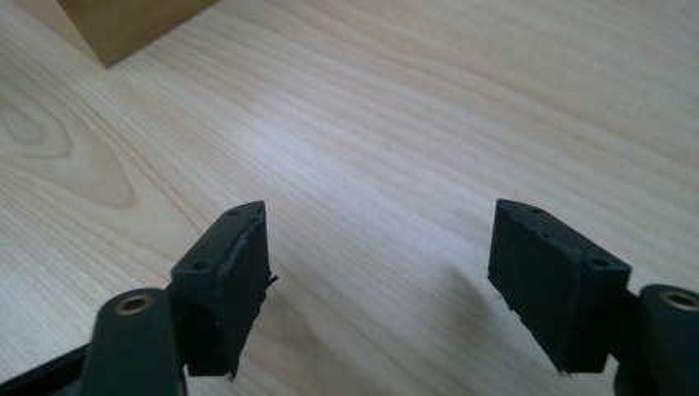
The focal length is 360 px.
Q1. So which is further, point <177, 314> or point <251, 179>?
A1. Point <251, 179>.

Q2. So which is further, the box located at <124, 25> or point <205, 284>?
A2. The box located at <124, 25>.

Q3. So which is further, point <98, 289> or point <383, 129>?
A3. Point <383, 129>.

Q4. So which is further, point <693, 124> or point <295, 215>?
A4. Point <693, 124>.

